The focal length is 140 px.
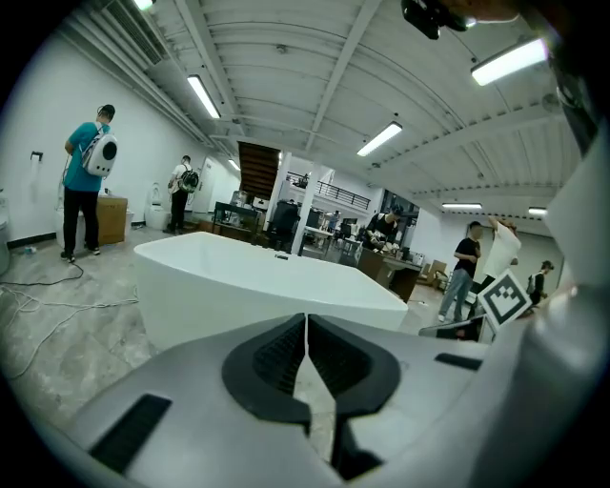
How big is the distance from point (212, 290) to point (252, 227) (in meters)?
3.273

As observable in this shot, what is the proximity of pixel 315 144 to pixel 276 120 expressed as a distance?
1.161m

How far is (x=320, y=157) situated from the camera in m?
3.537

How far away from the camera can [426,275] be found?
4.654 m

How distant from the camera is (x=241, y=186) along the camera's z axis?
5139 millimetres

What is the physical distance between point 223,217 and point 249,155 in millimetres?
2200

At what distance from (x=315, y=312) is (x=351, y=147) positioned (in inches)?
143.13

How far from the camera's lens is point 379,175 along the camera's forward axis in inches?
153.40

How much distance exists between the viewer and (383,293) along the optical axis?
89.5cm

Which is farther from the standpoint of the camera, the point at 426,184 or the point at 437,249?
the point at 437,249

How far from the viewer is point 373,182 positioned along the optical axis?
3971 mm

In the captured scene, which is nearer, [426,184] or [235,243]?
[235,243]

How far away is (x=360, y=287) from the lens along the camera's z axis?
1.143m

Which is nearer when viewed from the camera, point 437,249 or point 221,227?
point 221,227

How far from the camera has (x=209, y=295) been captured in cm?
48.7

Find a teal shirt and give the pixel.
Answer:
(84, 180)

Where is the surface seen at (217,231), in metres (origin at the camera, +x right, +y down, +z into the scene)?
(-2.215, -0.308, 3.383)

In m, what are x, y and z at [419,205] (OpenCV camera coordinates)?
(4.156, -1.351, 4.241)
